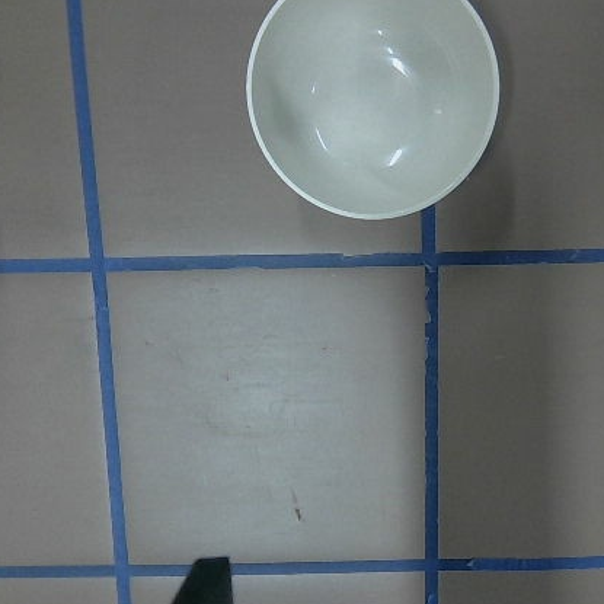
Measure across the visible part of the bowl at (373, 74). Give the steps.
Actual size: about 15.2 cm
Edges: (248, 96), (498, 96)
Size in the image = 498 - 248 = 250 px
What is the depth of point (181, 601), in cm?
12.4
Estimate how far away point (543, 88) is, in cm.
47.0
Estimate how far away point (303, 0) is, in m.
0.409
